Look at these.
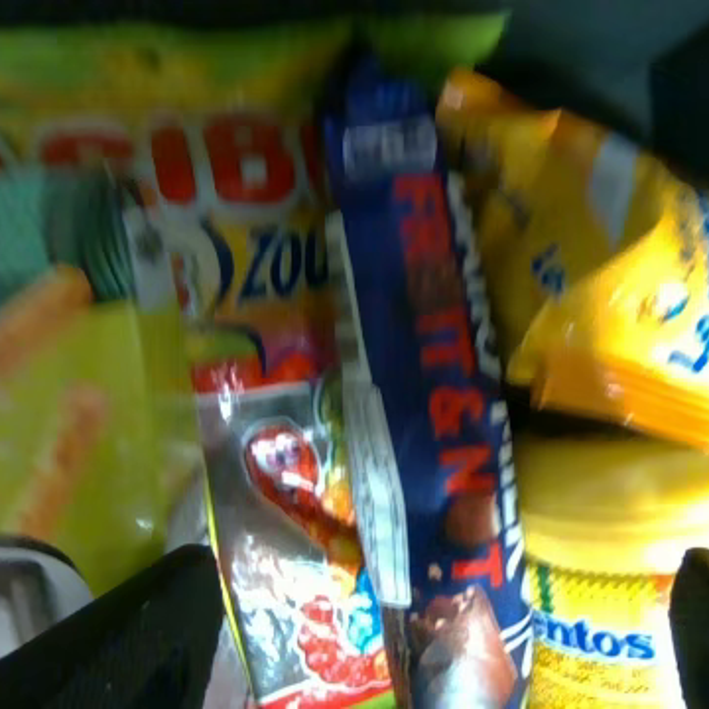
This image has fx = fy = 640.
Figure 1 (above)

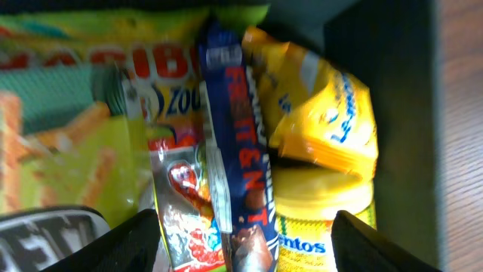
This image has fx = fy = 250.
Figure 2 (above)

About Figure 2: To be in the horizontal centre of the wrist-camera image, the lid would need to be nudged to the left.
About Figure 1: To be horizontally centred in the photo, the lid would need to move left.
